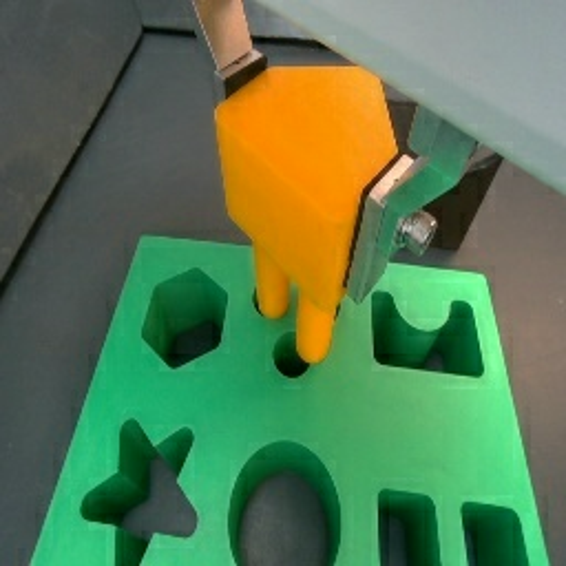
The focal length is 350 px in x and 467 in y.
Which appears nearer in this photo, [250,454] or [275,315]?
[250,454]

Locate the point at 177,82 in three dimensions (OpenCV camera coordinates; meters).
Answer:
(-0.115, -0.178, 0.404)

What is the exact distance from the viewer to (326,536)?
0.20 meters

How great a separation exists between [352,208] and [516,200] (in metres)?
0.29

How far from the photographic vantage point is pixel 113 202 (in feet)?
1.06

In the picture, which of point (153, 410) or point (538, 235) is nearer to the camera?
point (153, 410)

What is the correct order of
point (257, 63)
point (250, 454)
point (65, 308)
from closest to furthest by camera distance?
point (257, 63)
point (250, 454)
point (65, 308)

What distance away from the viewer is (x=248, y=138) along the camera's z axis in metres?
0.12

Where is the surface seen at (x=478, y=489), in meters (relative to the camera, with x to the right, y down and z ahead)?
(0.098, 0.075, 0.167)

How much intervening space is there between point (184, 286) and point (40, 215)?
18.2cm

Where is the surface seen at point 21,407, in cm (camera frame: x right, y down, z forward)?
(-17.7, 6.4, 23.7)

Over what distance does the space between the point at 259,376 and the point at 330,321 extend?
50 mm

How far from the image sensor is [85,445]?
0.581 ft

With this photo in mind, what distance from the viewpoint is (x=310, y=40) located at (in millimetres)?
439

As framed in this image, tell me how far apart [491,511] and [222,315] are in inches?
6.90

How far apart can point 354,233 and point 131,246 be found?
9.35 inches

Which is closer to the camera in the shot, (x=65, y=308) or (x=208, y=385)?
(x=208, y=385)

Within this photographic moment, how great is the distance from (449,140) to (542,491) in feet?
0.70

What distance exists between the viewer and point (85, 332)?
0.26m

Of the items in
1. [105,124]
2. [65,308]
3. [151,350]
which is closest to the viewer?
[151,350]

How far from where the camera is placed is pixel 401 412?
0.602 feet

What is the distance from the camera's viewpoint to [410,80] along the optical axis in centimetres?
7.1

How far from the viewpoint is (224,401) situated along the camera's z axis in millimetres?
187
